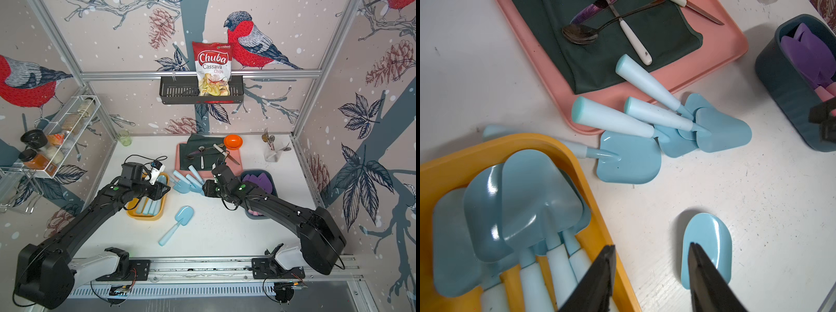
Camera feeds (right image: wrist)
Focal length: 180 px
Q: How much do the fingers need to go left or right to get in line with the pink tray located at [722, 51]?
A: right: 13.9 cm
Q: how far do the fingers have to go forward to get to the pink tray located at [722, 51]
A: about 33.3 cm
